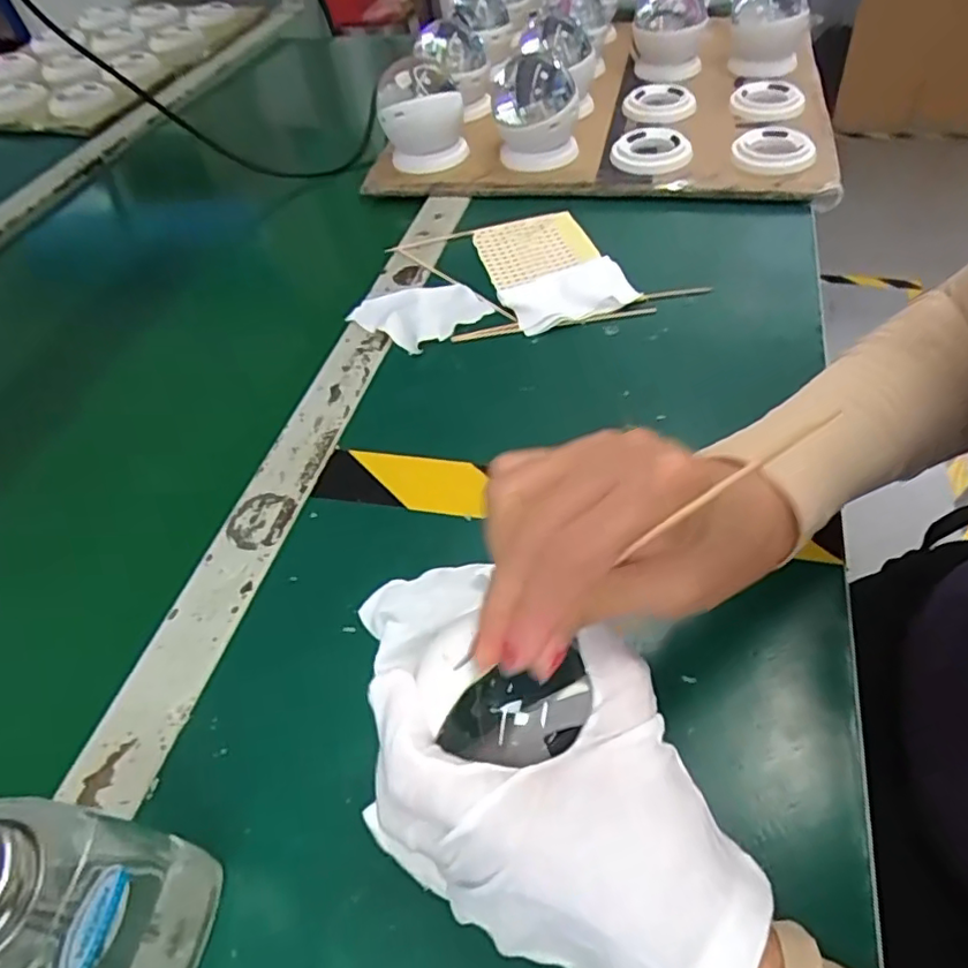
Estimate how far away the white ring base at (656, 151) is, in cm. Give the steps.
Edge pixels: (610, 152), (693, 152)
Physical span ≈ 7.5 cm
Span in pixels = 693 − 610 = 83 px
Focal length ≈ 660 px
Distance = focal length × physical span ÷ span in pixels = 660 × 7.5 ÷ 83 = 59.6 cm
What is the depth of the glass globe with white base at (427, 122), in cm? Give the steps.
Edge pixels: (422, 58), (422, 175)
Physical span ≈ 10.5 cm
Span in pixels = 175 − 58 = 117 px
Distance = focal length × physical span ÷ span in pixels = 660 × 10.5 ÷ 117 = 59.2 cm
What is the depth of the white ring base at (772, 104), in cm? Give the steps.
Edge pixels: (729, 101), (805, 101)
Physical span ≈ 7.5 cm
Span in pixels = 805 − 729 = 76 px
Distance = focal length × physical span ÷ span in pixels = 660 × 7.5 ÷ 76 = 65.1 cm
